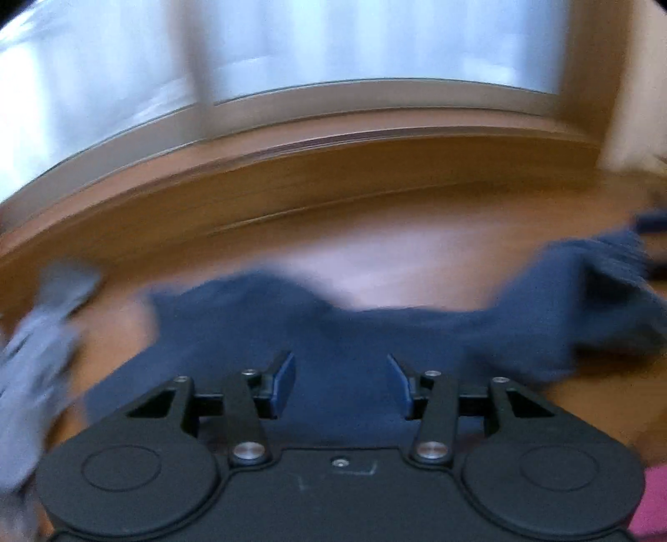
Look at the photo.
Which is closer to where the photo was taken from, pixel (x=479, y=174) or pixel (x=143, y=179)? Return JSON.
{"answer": "pixel (x=143, y=179)"}
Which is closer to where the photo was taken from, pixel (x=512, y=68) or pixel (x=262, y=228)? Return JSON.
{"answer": "pixel (x=262, y=228)"}
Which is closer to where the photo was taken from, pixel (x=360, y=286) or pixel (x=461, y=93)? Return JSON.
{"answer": "pixel (x=360, y=286)"}
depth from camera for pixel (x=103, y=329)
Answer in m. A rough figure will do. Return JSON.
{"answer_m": 0.25}
